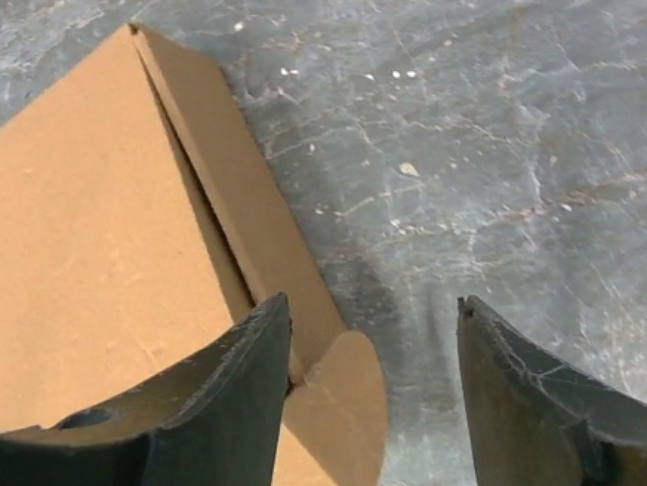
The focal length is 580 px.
how about pixel [285, 261], is it farther than 60 cm from the camera
Return a boolean.
Answer: false
Give me the range from the camera to pixel [298, 411]. Report lengths in cm. Digits only.
Answer: 21.3
Tell me how far into the scene pixel [538, 320] sits, measured from the camera. Report lengths in cm. Digits only.
Answer: 25.3
Which would the camera see as farther away: pixel [237, 104] or pixel [470, 465]?
Answer: pixel [237, 104]
Depth of pixel [490, 434] from the viewer in cm? Digits only.
Answer: 10.4
How far away does pixel [277, 480] sit from the point where this was shot in cm? Digits only.
Answer: 22.0
Estimate, in the real 3D scene, the distance from pixel [298, 411] to pixel [285, 261]. Report lengths in cm. Digits only.
Answer: 7.6
What's the 3D distance pixel [490, 434] to pixel [277, 480] in cm? Digits only.
Answer: 13.7
